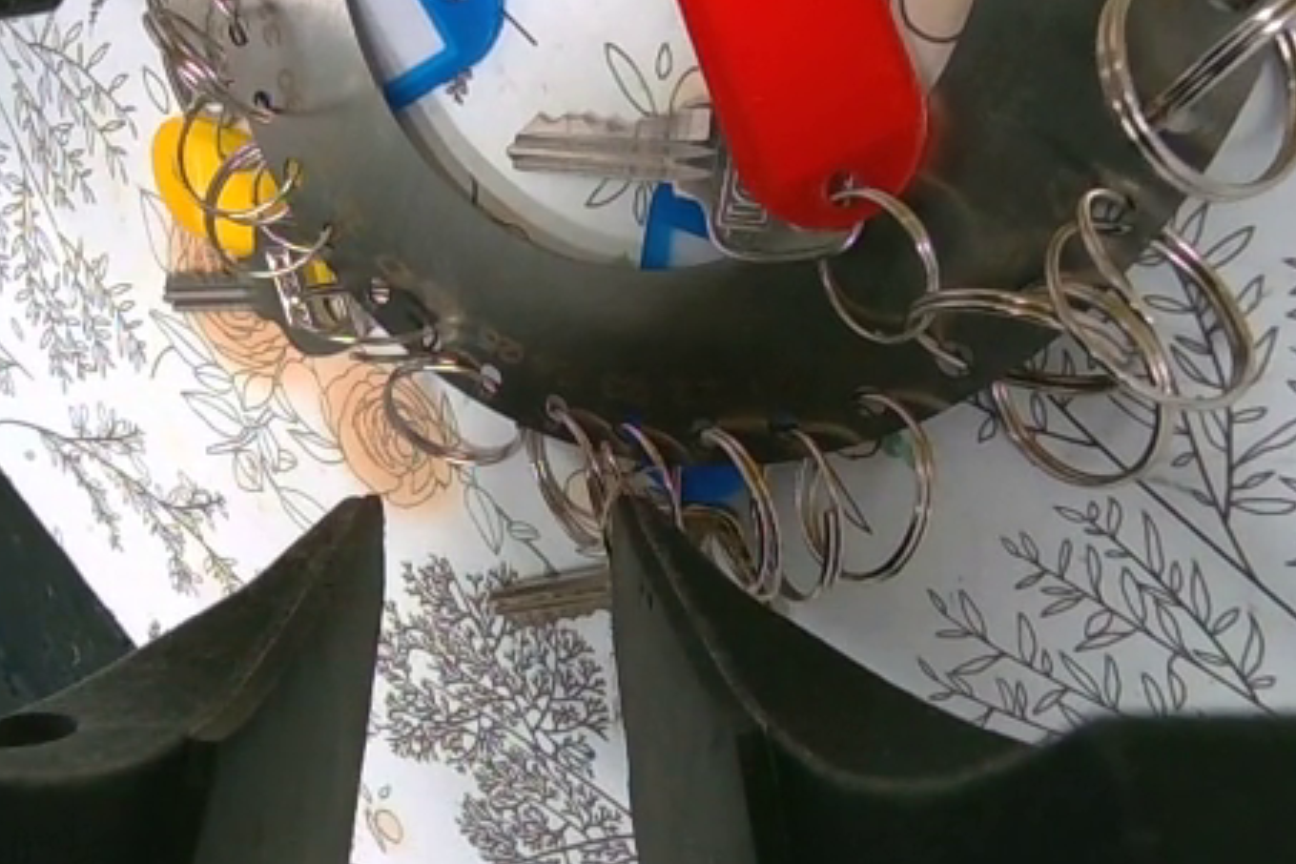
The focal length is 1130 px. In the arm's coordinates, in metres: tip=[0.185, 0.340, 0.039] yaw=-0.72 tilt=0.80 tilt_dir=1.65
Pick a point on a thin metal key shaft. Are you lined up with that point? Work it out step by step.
Thin metal key shaft: pixel (550, 593)
Spot straight below the gripper: (583, 465)
Offset right in the image: about -0.008 m
Offset up in the image: about -0.026 m
Image right, in the arm's axes = (cos(yaw), sin(yaw)) = (cos(-0.72), sin(-0.72)) = (0.752, -0.659)
Image up, in the arm's axes = (-sin(yaw), cos(yaw)) = (0.659, 0.752)
Move = offset right * image right + offset up * image up = -0.008 * (0.752, -0.659) + (-0.026) * (0.659, 0.752) = (-0.023, -0.014) m
New position = tip + move = (0.185, 0.340) + (-0.023, -0.014) = (0.162, 0.326) m
Length of the move = sqrt((-0.023)^2 + (-0.014)^2) = 0.027 m
Lined up (within 0.02 m)? 0.027 >= 0.02, so no
